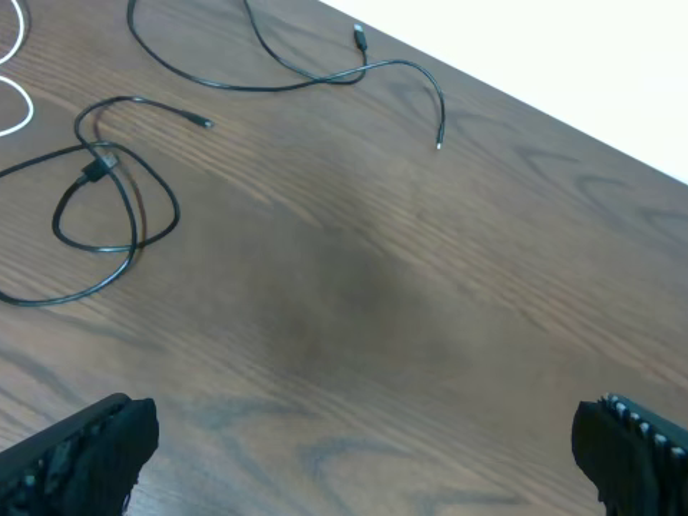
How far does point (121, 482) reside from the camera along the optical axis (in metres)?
0.092

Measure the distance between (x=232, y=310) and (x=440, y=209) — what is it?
268 millimetres

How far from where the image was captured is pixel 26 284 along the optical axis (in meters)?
0.413

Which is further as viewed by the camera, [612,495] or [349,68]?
[349,68]

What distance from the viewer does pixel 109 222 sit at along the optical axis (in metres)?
0.454

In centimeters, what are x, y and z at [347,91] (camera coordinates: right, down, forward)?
(0.5, -21.7, 60.5)

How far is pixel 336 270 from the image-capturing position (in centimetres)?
48.6

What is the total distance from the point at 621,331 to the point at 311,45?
53.7 centimetres

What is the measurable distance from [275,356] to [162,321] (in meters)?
0.105

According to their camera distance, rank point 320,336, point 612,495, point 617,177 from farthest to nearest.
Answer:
point 617,177
point 320,336
point 612,495

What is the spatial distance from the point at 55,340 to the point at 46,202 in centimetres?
13.5

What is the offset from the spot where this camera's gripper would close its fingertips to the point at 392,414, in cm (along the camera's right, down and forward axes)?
(4.1, 11.3, 33.7)

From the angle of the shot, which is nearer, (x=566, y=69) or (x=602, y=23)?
(x=602, y=23)

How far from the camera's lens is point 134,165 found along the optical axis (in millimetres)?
487

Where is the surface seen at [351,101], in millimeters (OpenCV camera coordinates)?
(11, -202, 599)

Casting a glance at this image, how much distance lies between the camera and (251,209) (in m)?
0.495

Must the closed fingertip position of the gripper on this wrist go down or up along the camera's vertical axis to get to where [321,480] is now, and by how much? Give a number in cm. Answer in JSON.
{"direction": "down", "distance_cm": 15.5}

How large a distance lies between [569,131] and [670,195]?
0.180 meters

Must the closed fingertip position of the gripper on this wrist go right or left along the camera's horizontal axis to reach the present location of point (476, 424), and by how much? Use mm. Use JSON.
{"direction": "right", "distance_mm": 125}

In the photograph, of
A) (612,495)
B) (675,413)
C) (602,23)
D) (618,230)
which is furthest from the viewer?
(618,230)

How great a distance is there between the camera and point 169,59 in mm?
559

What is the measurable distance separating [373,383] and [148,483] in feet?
0.665

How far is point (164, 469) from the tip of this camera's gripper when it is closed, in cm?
34.3

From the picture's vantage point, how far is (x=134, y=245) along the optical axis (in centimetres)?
44.6

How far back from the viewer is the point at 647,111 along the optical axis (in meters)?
0.622

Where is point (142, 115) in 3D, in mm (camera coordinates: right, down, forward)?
(-218, -155, 516)

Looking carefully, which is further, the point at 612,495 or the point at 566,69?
the point at 566,69
